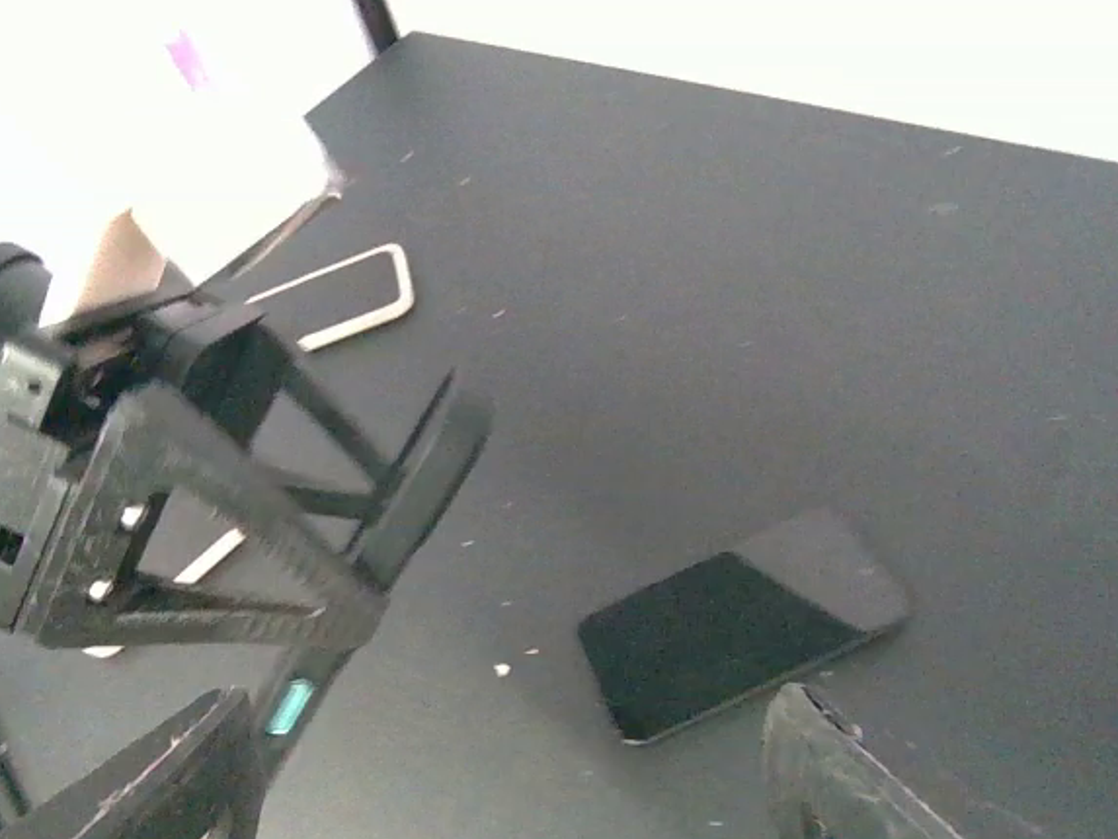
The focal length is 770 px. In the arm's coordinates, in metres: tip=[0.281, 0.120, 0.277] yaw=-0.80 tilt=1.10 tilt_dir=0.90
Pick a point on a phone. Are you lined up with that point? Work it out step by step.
Phone: pixel (715, 635)
Where the gripper would land, going straight down: below the picture
Offset right in the picture ≈ 0.033 m
Offset up in the picture ≈ 0.120 m
Picture right, in the arm's axes = (cos(yaw), sin(yaw)) = (cos(-0.80), sin(-0.80)) = (0.697, -0.717)
Picture up, in the arm's axes = (-sin(yaw), cos(yaw)) = (0.717, 0.697)
Move = offset right * picture right + offset up * picture up = 0.033 * (0.697, -0.717) + 0.120 * (0.717, 0.697) = (0.109, 0.060) m
New position = tip + move = (0.281, 0.120) + (0.109, 0.060) = (0.390, 0.180) m
Length of the move = sqrt(0.109^2 + 0.060^2) = 0.124 m
Lined up (within 0.02 m)? 0.124 >= 0.02, so no
